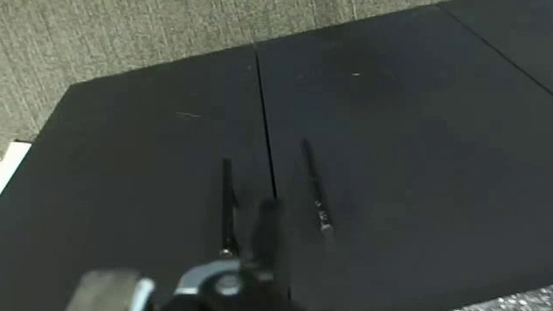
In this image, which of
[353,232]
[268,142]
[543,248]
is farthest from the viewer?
[268,142]

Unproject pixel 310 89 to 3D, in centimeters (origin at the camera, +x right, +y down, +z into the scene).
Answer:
(4.6, -8.8, 84.6)

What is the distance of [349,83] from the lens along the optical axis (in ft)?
2.72

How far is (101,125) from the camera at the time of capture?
93.2 centimetres

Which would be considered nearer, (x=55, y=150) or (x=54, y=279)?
(x=54, y=279)

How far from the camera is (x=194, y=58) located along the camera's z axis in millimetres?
1159

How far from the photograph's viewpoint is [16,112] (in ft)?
4.00

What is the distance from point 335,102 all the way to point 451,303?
41.9 centimetres

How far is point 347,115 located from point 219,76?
1.102ft

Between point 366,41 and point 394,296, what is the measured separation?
63.3cm

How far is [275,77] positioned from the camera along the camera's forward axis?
0.93 meters

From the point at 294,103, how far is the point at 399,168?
251 mm

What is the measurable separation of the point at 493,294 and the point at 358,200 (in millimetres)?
182

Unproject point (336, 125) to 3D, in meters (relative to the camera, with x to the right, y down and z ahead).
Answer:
(0.069, -0.034, 0.715)

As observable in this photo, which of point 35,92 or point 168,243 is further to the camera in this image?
point 35,92

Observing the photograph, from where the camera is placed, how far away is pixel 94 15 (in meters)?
1.15

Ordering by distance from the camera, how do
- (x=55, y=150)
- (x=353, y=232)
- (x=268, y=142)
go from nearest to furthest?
1. (x=353, y=232)
2. (x=268, y=142)
3. (x=55, y=150)

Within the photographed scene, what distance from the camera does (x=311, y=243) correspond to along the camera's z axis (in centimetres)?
50.6

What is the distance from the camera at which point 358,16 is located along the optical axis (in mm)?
1154

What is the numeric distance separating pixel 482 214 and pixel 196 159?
0.36 m

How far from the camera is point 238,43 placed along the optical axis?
1177 mm

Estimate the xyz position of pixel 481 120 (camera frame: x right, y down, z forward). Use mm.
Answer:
(207, -36, 624)
